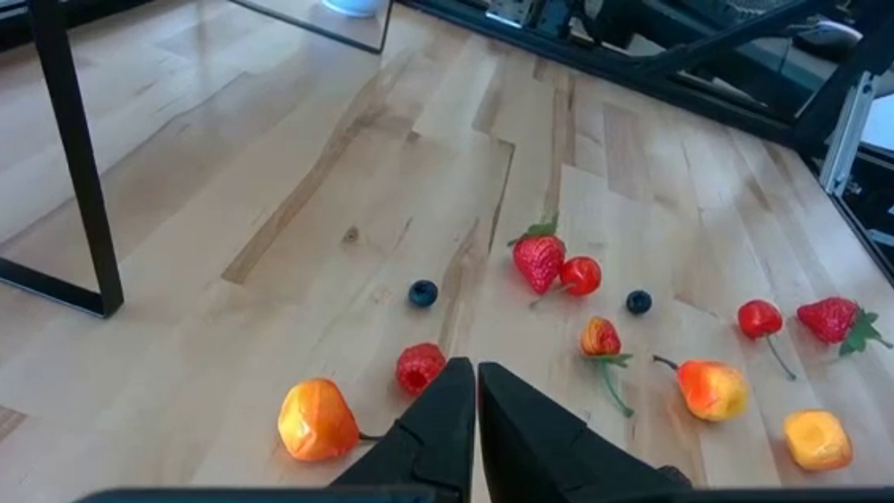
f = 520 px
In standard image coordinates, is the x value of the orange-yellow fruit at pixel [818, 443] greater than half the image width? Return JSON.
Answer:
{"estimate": "yes"}
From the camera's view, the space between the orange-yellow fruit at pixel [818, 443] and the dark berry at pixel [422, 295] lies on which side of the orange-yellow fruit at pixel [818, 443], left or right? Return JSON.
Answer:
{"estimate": "left"}
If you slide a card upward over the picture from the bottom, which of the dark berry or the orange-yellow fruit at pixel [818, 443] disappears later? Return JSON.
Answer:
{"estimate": "the dark berry"}
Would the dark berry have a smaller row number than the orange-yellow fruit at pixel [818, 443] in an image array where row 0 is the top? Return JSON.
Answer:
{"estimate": "yes"}
